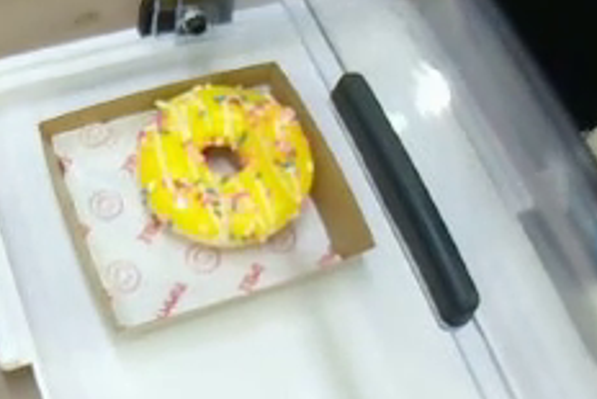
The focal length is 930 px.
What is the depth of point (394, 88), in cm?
33.6
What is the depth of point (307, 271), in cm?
48.2
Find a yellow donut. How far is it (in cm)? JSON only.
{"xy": [222, 209], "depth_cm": 48.1}
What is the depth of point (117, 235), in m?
0.494
